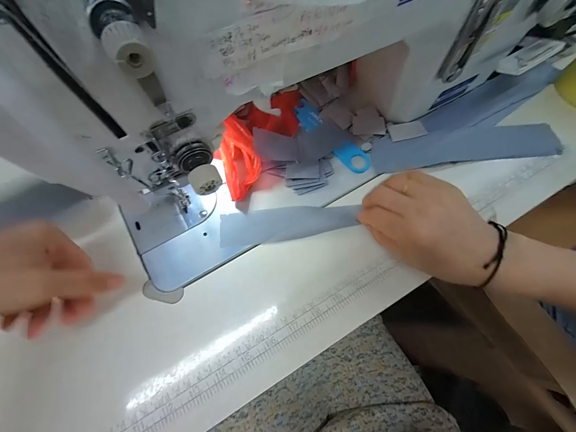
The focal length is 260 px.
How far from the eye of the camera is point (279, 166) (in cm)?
30.5

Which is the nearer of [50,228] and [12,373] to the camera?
[50,228]

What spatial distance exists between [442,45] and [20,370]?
0.476 m

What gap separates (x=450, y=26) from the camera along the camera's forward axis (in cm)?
20.1

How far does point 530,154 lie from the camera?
0.314m

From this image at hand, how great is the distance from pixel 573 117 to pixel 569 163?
69 mm

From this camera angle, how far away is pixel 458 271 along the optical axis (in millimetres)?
216

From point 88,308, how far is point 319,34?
0.280 meters

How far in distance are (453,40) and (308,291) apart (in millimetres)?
256

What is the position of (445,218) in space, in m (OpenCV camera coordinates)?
(0.127, 0.002, 0.210)

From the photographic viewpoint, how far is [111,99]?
125mm

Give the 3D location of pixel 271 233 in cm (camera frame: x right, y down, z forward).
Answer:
(-1.8, 1.9, 28.4)

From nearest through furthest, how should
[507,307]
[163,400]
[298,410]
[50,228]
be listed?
[50,228] < [163,400] < [507,307] < [298,410]

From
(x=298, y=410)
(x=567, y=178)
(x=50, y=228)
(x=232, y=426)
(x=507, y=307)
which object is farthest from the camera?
(x=298, y=410)

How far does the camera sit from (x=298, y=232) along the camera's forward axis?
28.4 cm

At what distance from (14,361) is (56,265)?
134 mm

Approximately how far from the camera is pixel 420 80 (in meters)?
0.259

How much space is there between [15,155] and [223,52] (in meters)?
0.109

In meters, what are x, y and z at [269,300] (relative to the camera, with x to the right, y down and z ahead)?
(-0.019, 0.085, 0.263)

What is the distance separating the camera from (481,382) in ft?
1.823

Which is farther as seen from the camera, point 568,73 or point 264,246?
point 568,73

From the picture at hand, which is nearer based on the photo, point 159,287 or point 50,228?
point 50,228

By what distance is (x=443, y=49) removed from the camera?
8.87 inches
